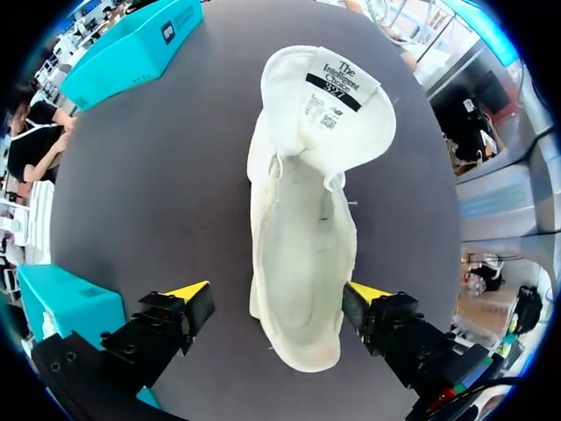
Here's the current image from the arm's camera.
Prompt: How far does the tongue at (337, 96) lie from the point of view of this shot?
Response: 3.4 inches.

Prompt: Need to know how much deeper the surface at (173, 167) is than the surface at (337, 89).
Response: 5.5 inches.

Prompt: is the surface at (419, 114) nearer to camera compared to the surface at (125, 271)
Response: Nope.

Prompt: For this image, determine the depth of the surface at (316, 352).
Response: 4.0 inches.

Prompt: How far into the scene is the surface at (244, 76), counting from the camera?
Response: 10.0 inches.

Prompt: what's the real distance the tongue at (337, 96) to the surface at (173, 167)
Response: 8.9 inches.

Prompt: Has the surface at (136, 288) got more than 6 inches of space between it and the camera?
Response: Yep.

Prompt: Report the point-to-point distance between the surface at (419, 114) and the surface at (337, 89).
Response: 15.1 inches.

